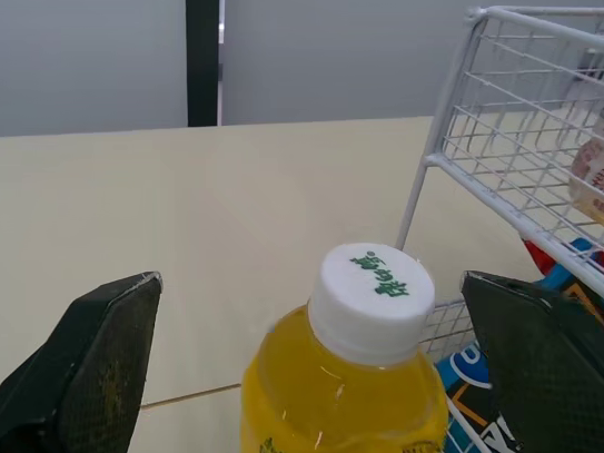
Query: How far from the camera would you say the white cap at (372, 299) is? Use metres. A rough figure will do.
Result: Estimated at 0.10 m.
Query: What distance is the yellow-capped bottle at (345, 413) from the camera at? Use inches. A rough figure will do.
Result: It's about 4 in away.
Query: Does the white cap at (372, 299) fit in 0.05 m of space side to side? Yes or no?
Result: Yes
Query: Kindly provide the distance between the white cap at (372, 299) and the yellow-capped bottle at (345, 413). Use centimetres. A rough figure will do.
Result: ~3 cm
